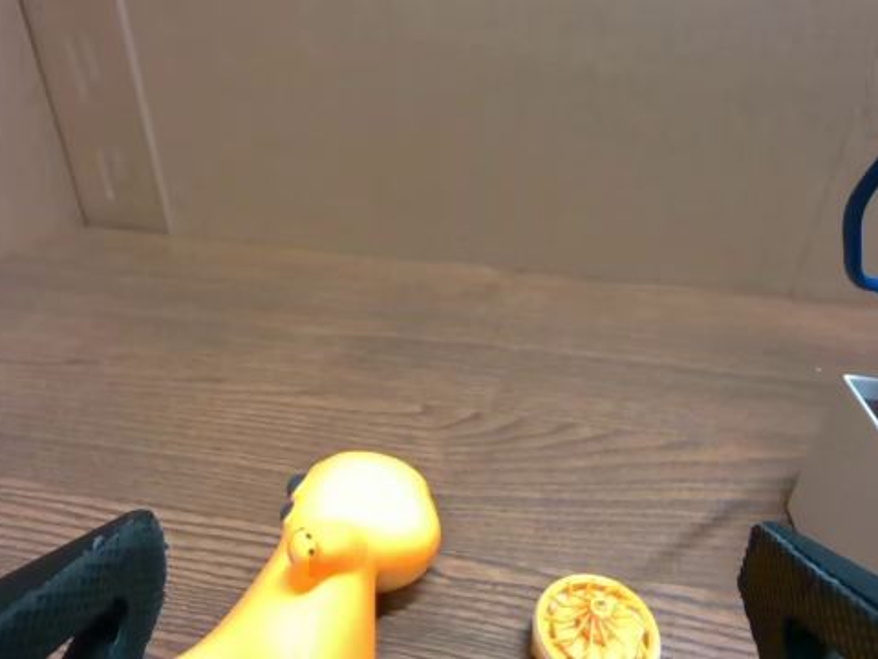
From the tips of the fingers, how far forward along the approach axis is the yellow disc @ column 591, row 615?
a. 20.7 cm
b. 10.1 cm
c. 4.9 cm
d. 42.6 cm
b
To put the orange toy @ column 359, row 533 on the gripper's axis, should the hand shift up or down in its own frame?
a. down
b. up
a
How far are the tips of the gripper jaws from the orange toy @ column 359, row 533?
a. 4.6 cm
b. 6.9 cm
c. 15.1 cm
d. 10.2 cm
c
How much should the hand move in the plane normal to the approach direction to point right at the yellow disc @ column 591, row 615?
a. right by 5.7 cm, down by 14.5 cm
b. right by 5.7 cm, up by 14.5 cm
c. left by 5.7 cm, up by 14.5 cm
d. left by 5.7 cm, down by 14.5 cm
a
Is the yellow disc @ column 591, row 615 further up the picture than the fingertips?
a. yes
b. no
b
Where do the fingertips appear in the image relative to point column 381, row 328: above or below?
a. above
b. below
b
